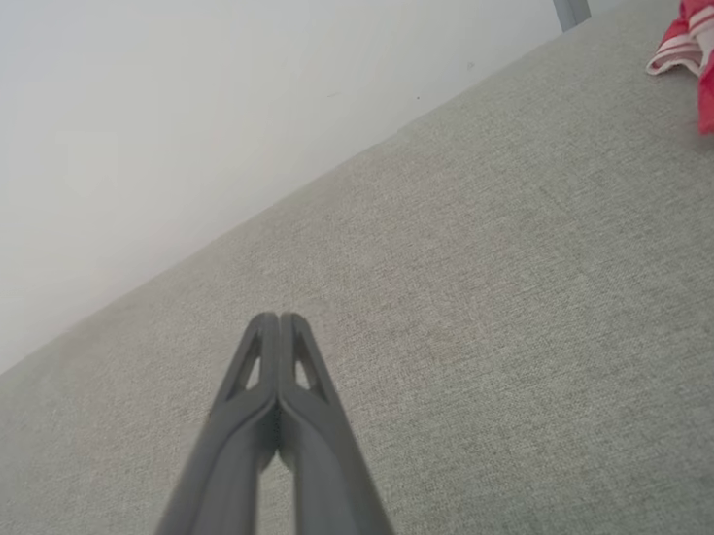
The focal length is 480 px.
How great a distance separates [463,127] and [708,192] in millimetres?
164

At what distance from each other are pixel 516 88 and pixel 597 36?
66mm

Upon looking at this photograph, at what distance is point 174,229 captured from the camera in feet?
2.059

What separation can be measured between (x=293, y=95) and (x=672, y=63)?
0.378m

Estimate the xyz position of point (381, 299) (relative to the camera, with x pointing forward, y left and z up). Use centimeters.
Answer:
(26.4, -1.2, -1.7)

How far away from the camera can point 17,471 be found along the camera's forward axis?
34.7 cm

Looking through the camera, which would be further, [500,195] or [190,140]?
[190,140]

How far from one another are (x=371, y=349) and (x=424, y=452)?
0.058 metres

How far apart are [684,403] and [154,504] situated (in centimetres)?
23.9

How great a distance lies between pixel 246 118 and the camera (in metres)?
0.562

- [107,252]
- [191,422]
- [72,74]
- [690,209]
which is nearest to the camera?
[690,209]

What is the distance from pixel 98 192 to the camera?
1.910 ft

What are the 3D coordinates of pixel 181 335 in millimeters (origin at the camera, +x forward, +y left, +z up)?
(346, 130, -51)

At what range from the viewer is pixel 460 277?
249 mm

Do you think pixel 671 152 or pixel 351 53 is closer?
pixel 671 152

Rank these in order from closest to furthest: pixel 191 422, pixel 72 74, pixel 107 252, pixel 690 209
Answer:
pixel 690 209 → pixel 191 422 → pixel 72 74 → pixel 107 252

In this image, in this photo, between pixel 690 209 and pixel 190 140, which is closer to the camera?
pixel 690 209

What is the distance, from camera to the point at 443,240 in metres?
0.274

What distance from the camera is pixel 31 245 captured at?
609 millimetres

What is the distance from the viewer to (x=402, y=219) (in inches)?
11.99

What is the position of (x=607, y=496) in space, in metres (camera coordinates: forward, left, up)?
(0.165, -0.076, -0.070)

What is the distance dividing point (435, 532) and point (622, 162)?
0.188 metres

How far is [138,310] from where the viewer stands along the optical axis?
433mm
